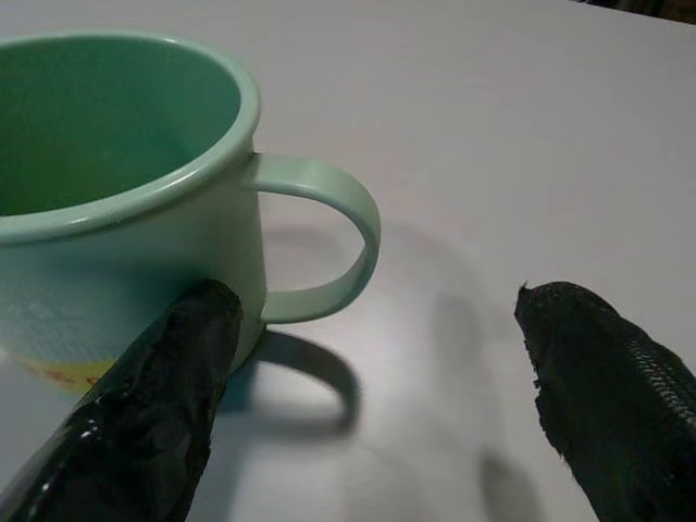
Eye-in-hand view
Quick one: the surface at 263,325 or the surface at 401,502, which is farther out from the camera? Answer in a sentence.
It would be the surface at 263,325.
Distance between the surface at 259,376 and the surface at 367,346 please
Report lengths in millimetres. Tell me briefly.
36 mm or so.
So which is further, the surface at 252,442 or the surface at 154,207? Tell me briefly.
The surface at 252,442.
